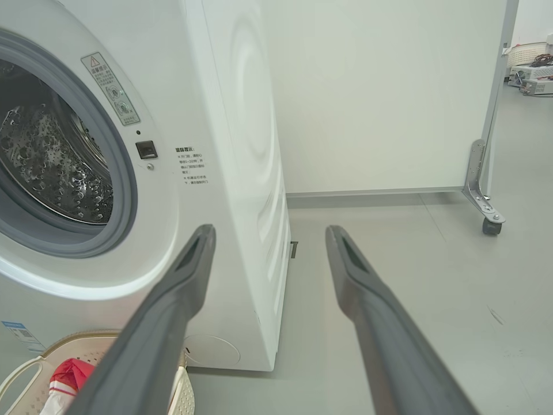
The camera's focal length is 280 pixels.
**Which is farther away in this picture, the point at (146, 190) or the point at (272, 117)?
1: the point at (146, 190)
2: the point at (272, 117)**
2: the point at (272, 117)

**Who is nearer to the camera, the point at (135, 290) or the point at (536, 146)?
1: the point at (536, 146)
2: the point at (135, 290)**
2: the point at (135, 290)

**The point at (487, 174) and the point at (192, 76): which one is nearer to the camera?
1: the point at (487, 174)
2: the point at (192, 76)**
2: the point at (192, 76)

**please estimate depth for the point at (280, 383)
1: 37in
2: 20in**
2: 20in

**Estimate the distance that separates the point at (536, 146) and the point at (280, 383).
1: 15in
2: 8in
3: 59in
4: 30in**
3: 59in

